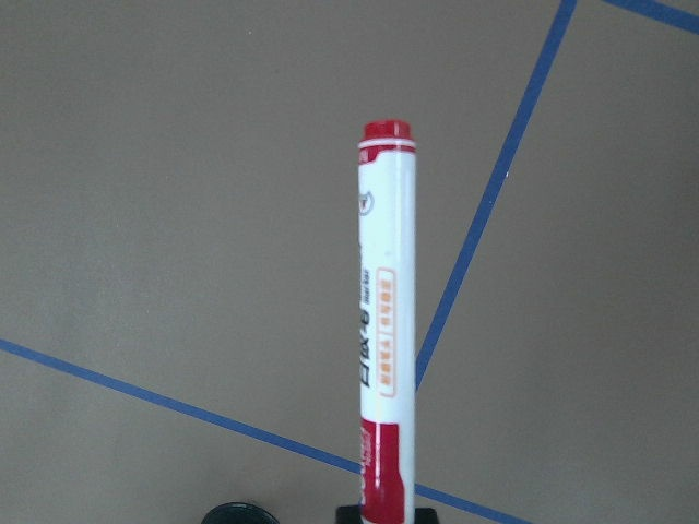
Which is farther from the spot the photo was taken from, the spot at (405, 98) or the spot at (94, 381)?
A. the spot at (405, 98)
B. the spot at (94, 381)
B
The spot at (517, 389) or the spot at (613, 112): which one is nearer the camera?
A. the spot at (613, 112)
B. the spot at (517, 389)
A
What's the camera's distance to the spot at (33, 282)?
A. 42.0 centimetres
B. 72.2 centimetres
A
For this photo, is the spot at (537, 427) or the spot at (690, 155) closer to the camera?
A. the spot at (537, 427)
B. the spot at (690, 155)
B
